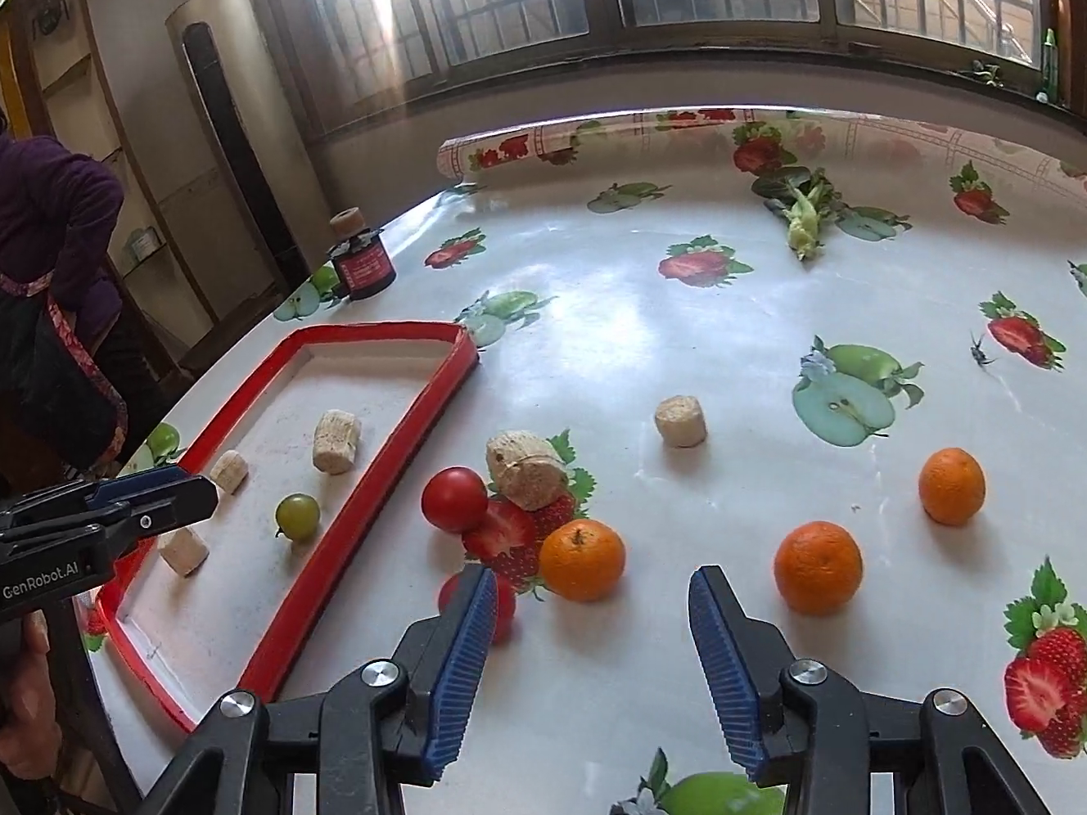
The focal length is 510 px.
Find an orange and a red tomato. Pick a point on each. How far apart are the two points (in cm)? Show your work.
Orange: at (819, 561), depth ~ 17.0 cm
Red tomato: at (455, 498), depth ~ 23.4 cm
Difference in the image plane ~ 15.0 cm
Depth difference = 23.4 - 17.0 = 6.4 cm
Straight-line distance = sqrt(difference in the image plane**2 + depth difference**2) = sqrt(15.0**2 + 6.4**2) = 16.3 cm
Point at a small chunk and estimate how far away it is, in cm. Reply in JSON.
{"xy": [337, 428], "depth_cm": 28.6}
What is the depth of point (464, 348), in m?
0.315
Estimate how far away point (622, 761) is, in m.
0.161
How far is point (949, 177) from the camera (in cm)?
40.6
